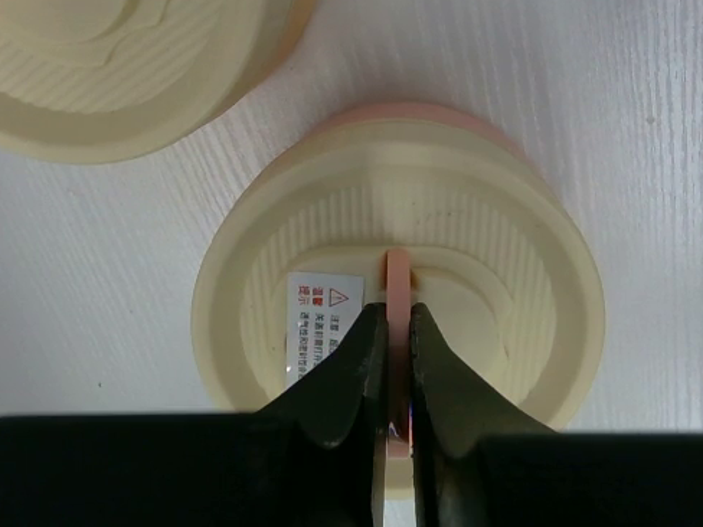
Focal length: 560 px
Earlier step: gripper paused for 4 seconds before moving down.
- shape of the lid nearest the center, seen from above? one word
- Round
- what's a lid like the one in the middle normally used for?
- It's used to cover and close a container.
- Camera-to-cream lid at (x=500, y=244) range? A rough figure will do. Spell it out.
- one hundred forty-six millimetres
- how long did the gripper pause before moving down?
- It paused for 4 seconds.
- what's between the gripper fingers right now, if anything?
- A narrow pink strip is between the fingers, over the lid.
